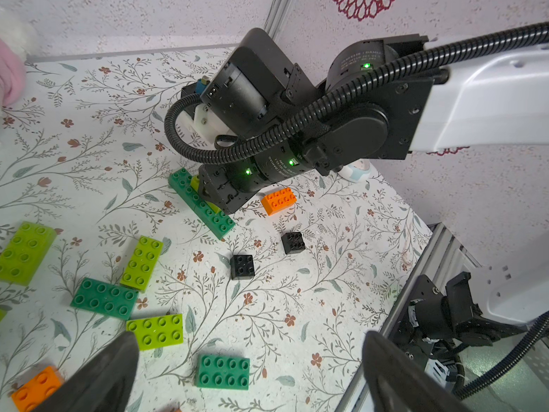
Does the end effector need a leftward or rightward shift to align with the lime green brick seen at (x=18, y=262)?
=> Left
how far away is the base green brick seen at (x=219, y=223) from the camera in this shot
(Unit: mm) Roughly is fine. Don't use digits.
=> Three hundred eighty-three millimetres
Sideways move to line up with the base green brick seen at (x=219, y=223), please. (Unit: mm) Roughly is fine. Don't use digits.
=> Left fifty-five millimetres
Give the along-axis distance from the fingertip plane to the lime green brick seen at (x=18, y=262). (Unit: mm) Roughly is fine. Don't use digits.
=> One hundred fifty millimetres
